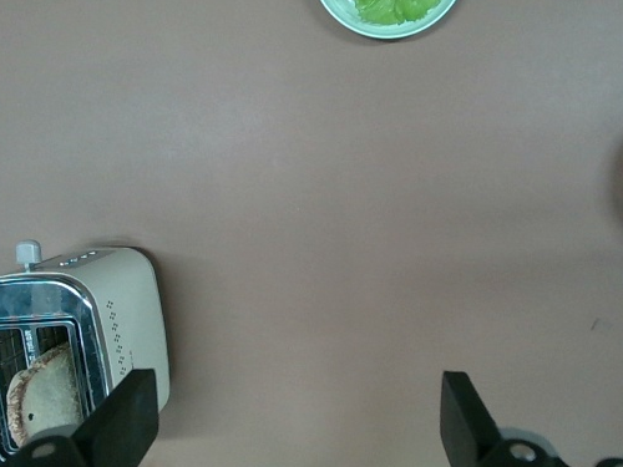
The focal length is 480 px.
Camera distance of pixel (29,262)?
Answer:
Around 56.8 cm.
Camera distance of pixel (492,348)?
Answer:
Around 67.5 cm.
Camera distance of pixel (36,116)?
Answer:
Around 67.3 cm.
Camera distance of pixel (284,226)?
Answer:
Around 66.9 cm.
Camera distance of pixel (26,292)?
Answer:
Around 52.5 cm.
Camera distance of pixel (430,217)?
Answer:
Around 65.2 cm.
